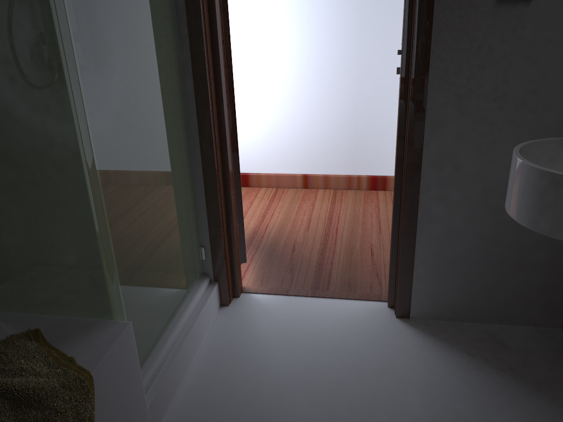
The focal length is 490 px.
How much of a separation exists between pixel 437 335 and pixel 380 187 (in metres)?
1.68

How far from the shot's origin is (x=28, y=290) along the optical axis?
4.67 ft

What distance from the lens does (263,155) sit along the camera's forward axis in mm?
3607

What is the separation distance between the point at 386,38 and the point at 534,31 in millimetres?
1647

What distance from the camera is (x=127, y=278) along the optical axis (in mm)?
1476

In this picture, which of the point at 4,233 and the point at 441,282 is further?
the point at 441,282

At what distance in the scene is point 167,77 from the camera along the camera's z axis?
5.65ft

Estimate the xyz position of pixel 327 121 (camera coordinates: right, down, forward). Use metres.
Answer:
(0.33, -0.63, 3.43)

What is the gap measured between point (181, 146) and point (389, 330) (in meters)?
1.13

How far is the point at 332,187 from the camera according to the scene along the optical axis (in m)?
3.59

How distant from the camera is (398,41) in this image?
3.15 meters

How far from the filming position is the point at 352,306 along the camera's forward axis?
220 centimetres

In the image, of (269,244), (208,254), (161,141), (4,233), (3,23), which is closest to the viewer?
(3,23)

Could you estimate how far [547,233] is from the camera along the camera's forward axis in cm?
123

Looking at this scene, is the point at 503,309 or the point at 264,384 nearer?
the point at 264,384

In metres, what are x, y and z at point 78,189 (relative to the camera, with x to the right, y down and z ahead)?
(-0.52, -0.06, 1.26)

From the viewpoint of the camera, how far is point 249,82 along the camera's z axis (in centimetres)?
342

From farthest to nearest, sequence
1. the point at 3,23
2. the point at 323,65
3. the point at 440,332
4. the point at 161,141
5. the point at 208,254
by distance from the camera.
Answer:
1. the point at 323,65
2. the point at 208,254
3. the point at 440,332
4. the point at 161,141
5. the point at 3,23

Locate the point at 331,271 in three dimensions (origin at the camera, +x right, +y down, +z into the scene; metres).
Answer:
(0.25, 0.31, 2.49)

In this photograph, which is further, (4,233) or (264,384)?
(264,384)

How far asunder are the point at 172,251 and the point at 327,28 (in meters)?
2.05

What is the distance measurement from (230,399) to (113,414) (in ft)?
1.64

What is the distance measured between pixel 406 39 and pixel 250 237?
1.52 m
